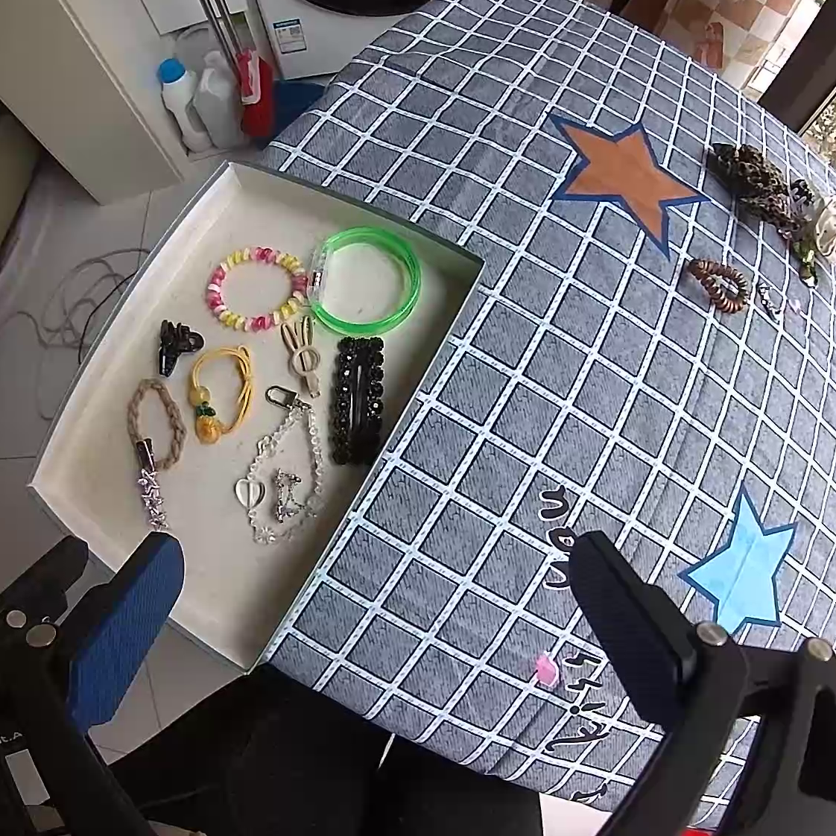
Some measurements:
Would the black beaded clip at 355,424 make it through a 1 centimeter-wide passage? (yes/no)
no

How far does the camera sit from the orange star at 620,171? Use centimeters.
approx. 31.4 centimeters

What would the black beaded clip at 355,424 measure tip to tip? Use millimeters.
approx. 79 millimeters

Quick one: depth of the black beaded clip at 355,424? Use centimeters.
approx. 27.8 centimeters

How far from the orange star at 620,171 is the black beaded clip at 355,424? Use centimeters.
approx. 30.8 centimeters

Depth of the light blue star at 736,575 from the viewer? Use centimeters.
approx. 24.8 centimeters

